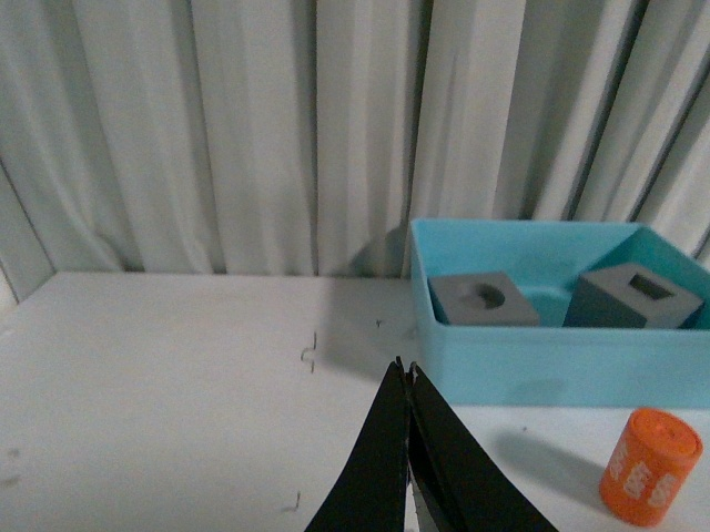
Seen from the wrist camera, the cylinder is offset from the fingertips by 20 cm right.
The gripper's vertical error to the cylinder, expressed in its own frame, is 21 cm down.
